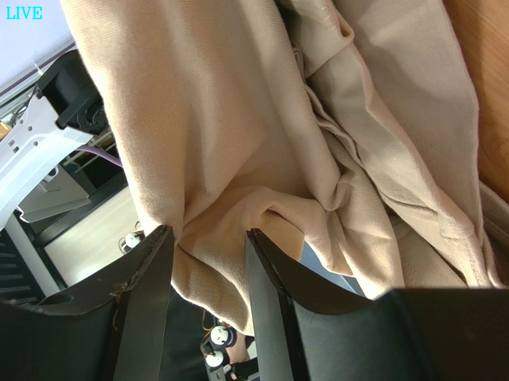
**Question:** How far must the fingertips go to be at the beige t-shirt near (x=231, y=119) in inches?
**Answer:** 1.9

